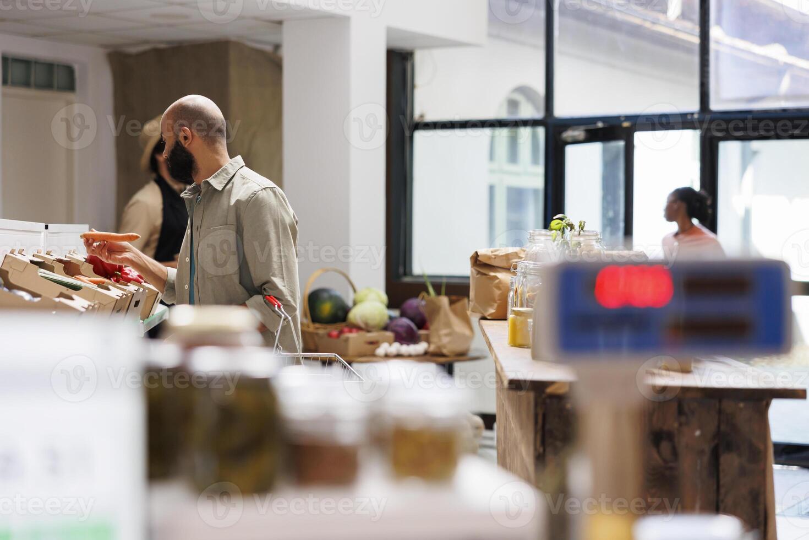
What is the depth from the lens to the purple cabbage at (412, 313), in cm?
482.0
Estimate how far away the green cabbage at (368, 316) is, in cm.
451.6
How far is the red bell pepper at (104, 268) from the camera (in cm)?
209.8
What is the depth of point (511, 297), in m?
2.514
